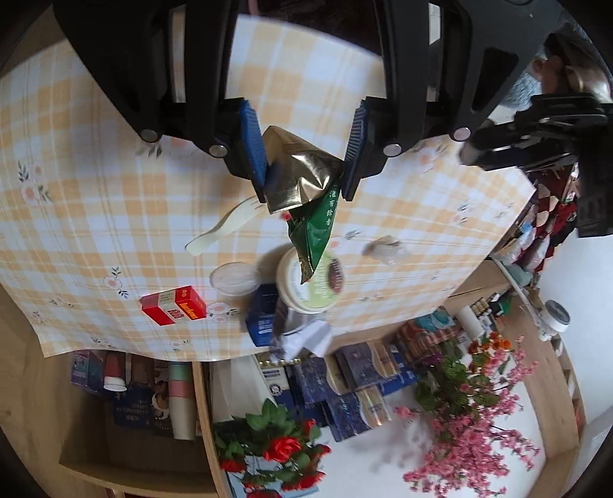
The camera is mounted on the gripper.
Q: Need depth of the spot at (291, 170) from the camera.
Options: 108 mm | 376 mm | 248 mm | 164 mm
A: 108 mm
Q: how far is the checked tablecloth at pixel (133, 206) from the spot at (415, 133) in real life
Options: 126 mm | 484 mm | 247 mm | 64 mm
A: 247 mm
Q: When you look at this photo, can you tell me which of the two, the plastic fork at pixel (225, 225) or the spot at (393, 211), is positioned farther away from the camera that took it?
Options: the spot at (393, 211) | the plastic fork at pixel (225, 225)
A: the spot at (393, 211)
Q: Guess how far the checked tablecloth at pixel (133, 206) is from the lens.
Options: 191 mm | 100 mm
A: 191 mm
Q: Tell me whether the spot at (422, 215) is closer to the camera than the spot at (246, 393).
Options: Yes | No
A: Yes
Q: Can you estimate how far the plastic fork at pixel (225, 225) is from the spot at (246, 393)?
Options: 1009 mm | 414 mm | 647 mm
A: 414 mm
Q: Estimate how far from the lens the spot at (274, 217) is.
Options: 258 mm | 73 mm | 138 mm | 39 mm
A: 258 mm
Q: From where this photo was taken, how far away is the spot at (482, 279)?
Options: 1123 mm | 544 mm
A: 1123 mm
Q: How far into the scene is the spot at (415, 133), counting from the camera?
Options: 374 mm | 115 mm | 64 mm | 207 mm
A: 64 mm
